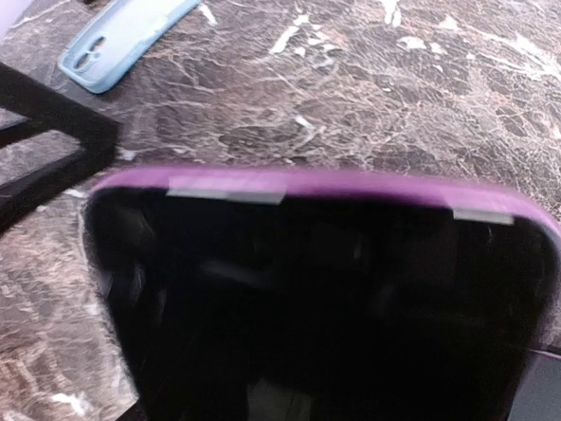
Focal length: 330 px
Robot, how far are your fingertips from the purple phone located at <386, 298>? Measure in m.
Approximately 0.05 m.

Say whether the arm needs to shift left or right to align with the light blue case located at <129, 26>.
Left.

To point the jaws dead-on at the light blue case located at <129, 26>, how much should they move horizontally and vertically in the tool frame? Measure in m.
Left: 0.12 m, up: 0.14 m.

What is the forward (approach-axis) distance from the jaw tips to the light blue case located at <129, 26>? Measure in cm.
Approximately 17 cm.

